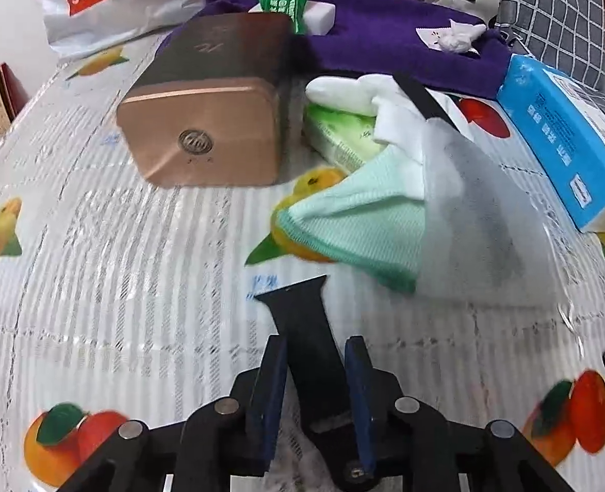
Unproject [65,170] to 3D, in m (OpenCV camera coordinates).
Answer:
(-0.176, -0.059, 0.183)

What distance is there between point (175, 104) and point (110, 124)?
13.3 centimetres

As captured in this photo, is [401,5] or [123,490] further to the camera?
[401,5]

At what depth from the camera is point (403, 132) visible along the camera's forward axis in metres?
0.14

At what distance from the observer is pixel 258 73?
0.13 metres

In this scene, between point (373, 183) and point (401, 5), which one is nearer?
point (373, 183)

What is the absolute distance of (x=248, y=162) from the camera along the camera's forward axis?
15.6 cm

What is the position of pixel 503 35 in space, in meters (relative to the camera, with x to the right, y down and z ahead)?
(0.259, -0.285, 0.286)

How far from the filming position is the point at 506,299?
0.453 ft

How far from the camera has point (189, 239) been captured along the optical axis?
152mm

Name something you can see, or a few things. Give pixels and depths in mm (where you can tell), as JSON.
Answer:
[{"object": "white mesh pouch", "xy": [479, 211]}, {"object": "bronze tin box", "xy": [211, 112], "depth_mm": 130}, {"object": "mint green cloth", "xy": [366, 226], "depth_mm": 136}, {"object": "purple towel", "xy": [402, 35], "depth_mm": 295}, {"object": "green tissue pack", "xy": [340, 133], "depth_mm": 166}, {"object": "black strap", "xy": [307, 334], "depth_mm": 129}]

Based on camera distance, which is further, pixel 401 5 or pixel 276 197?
pixel 401 5

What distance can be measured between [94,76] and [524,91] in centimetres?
42.3

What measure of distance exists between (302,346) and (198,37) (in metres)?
0.18

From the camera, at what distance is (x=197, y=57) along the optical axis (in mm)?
137

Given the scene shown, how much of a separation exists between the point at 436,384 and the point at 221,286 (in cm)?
10.5

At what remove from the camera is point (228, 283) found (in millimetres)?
140

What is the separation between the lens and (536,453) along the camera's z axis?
47mm
